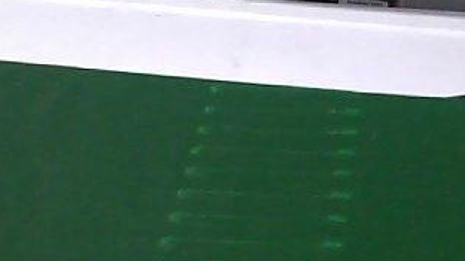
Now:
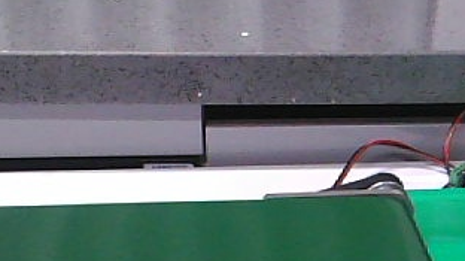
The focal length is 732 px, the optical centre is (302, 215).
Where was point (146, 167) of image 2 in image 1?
[341, 2]
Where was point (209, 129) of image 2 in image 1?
out of view
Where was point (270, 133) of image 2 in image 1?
out of view
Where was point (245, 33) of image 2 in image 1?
out of view
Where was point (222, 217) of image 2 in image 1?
[426, 116]
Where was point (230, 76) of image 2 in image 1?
out of view
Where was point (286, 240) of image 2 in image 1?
out of view
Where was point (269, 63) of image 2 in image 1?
out of view
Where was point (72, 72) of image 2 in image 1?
out of view
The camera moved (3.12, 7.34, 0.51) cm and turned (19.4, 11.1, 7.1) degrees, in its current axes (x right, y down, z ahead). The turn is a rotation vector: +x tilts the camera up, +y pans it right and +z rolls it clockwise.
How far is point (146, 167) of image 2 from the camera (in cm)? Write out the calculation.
Match in image 1: (341, 2)
Lens distortion: small
Without the rotation = (341, 2) rotated by (-19.4, -11.1, -7.1) degrees = (188, 261)
Parallax in y = 261 - 167 = 94 px
Pixels from centre = 261 - 215 = 46 px
Depth = (focal length * move down - pixels from centre * move ahead) / parallax = (732 * 7.34 - 46 * 0.51) / 94 = (5372.88 - 23.46) / 94 = 5349.42 / 94 = 56.9 cm
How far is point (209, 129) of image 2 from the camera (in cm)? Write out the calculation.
Match in image 1: out of view, so can't triangulate
Estimated depth ≈ 56.0 cm
